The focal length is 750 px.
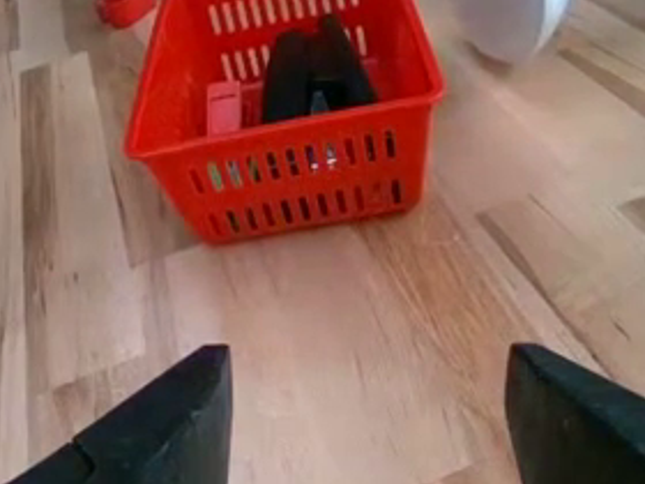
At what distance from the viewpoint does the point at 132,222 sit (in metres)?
0.331

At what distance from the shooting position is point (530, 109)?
1.120 ft

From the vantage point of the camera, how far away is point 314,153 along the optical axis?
0.274 meters

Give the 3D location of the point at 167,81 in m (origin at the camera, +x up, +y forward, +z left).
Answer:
(0.069, 0.320, 0.067)

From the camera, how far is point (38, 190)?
0.365m

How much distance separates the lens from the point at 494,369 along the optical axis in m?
0.238

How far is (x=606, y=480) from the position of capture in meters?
0.078

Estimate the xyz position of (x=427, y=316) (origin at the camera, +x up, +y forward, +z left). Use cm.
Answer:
(-2.6, 25.9, -3.6)

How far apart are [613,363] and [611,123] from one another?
130 millimetres

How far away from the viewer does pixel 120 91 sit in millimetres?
433

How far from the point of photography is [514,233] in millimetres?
283

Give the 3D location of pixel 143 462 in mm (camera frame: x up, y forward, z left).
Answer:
(-21, 70, 17)

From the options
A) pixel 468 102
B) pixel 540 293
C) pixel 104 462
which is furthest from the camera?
pixel 468 102

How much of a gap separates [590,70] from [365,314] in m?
0.179

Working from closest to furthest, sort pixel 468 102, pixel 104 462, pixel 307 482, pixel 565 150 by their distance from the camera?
1. pixel 104 462
2. pixel 307 482
3. pixel 565 150
4. pixel 468 102

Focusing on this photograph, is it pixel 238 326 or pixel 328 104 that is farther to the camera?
pixel 328 104

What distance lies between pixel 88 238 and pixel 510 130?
0.630 feet

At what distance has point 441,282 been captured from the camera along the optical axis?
0.888 feet

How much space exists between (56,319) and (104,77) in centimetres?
20.8

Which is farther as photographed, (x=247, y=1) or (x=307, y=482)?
(x=247, y=1)

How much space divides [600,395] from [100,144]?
13.53 inches

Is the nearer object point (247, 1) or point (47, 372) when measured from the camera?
point (47, 372)

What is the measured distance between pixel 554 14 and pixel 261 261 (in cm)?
16.9
